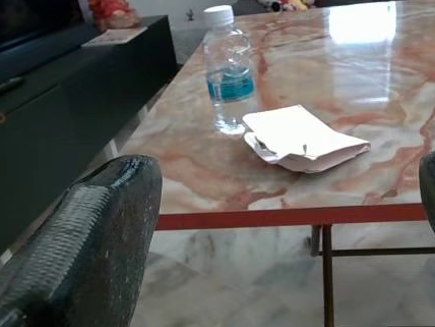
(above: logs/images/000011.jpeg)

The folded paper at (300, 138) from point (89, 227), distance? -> Just about 31.6 cm.
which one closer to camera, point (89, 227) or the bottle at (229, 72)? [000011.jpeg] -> Should be point (89, 227).
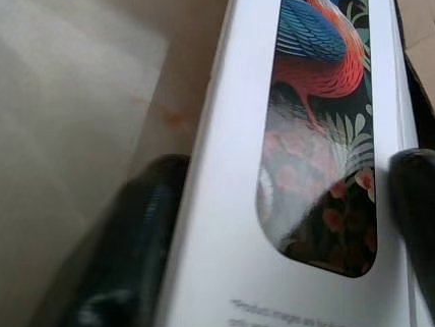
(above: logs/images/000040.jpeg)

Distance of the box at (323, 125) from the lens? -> Maybe 9.7 cm.
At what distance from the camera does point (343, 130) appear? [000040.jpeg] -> 10.0 cm, roughly.
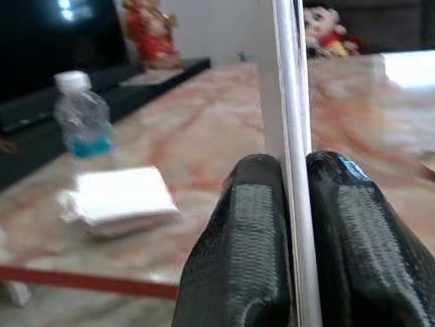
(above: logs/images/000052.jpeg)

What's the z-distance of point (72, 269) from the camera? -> Approximately 35.9 cm.
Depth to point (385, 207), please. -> Around 6.5 cm.
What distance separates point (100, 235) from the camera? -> That's 39.9 cm.
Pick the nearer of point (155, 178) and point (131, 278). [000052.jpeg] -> Point (131, 278) is in front.
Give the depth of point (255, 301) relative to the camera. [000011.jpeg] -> 112.5 cm, roughly.
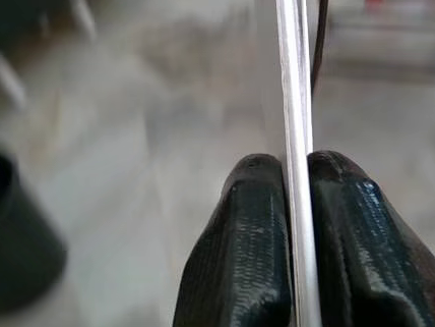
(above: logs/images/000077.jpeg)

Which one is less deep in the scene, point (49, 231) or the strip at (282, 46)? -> The strip at (282, 46) is closer.
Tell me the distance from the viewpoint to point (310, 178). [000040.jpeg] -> Roughly 8.9 cm.
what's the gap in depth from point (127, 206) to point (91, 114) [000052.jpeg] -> It's 7.7 cm farther away.
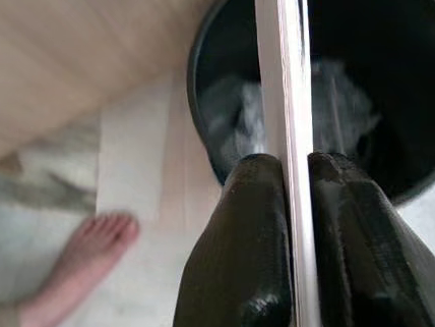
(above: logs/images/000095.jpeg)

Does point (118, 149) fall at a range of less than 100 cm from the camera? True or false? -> true
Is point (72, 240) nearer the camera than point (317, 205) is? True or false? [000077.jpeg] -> false
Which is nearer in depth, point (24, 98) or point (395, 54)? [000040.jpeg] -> That's point (24, 98).
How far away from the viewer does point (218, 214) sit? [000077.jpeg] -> The depth is 7.0 cm.
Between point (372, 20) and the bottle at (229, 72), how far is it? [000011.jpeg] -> Somewhere around 56.9 cm.
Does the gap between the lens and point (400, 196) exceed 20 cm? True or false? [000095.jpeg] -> true
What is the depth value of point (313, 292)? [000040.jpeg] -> About 7.8 cm from the camera.
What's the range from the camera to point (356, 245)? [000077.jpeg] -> Around 6.1 cm.
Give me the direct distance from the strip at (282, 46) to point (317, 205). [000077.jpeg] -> I get 3.5 cm.
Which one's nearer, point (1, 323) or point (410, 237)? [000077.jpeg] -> Point (410, 237).
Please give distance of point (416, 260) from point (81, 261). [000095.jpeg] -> Somewhere around 68.6 cm.
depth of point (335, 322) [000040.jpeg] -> It's 7.8 cm away.
